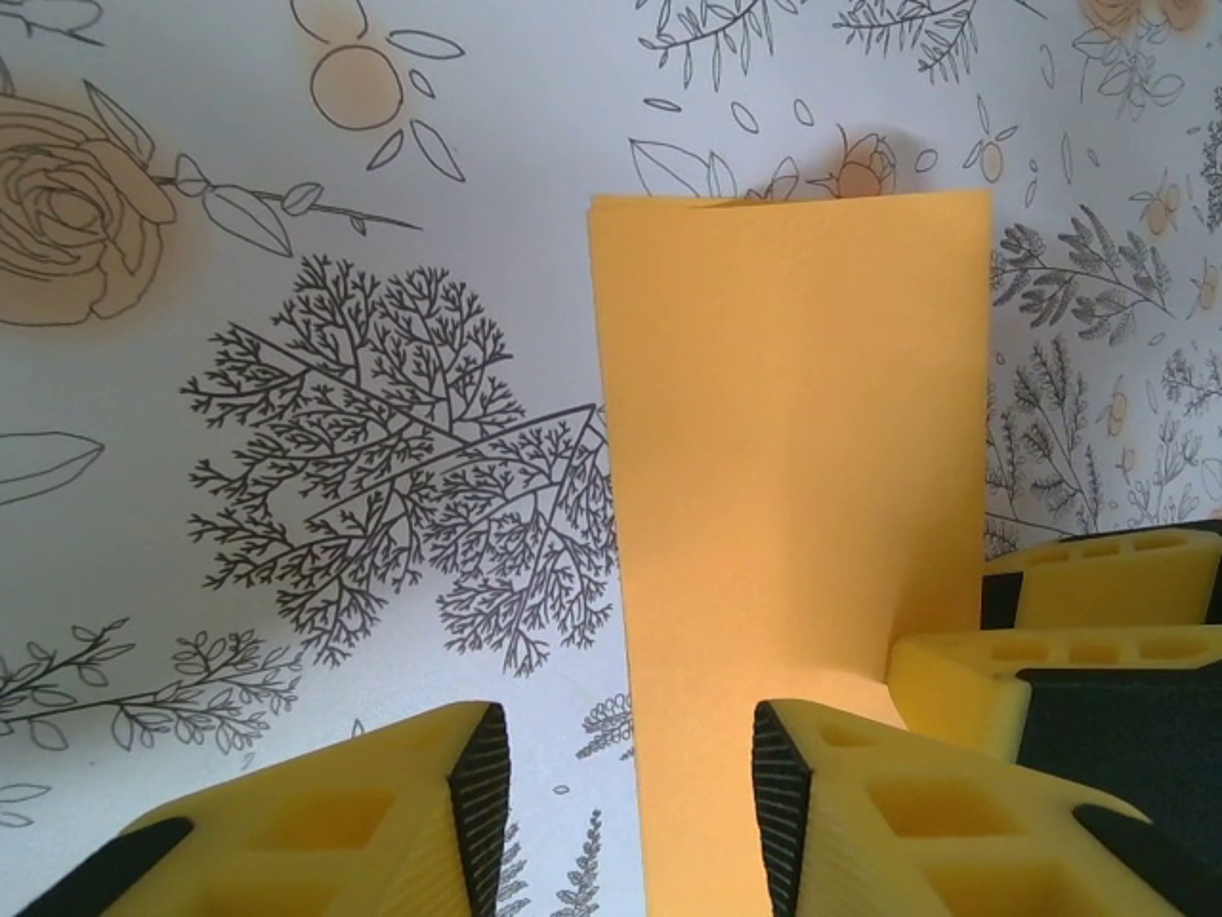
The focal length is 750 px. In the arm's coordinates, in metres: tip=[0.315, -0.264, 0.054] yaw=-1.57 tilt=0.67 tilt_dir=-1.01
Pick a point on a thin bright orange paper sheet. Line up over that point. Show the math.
Thin bright orange paper sheet: pixel (795, 348)
Where the gripper would land: (501, 642)
Offset right in the image ≈ 0.062 m
Offset up in the image ≈ 0.049 m
Image right, in the arm's axes = (cos(yaw), sin(yaw)) = (cos(-1.57), sin(-1.57)) = (0.001, -1.000)
Image up, in the arm's axes = (-sin(yaw), cos(yaw)) = (1.000, 0.001)
Move = offset right × image right + offset up × image up = 0.062 × (0.001, -1.000) + 0.049 × (1.000, 0.001) = (0.049, -0.062) m
Target = tip + move = (0.315, -0.264) + (0.049, -0.062) = (0.364, -0.326) m
Length of the move = √(0.049² + (-0.062)²) = 0.079 m
Lined up already (within 0.02 m)? 0.079 ≥ 0.02, so no
